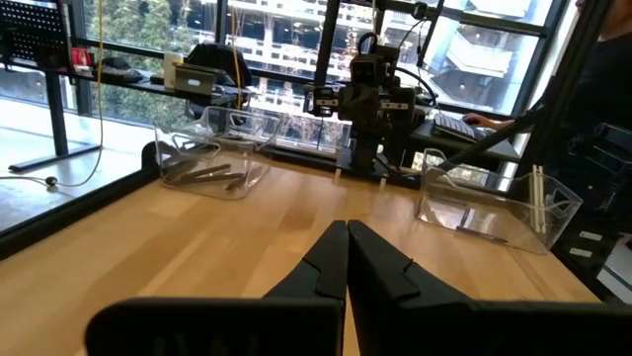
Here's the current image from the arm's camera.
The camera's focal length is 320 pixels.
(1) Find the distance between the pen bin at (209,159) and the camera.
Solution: About 59.8cm from the camera.
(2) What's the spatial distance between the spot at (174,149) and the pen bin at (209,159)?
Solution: ~6.4cm
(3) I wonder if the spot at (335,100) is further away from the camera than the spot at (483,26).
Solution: No
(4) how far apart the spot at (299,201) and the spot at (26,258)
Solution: They're about 37.4cm apart.
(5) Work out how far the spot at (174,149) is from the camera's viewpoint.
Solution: The camera is 58.0cm from the spot at (174,149).
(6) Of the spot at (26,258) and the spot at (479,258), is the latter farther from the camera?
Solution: Yes
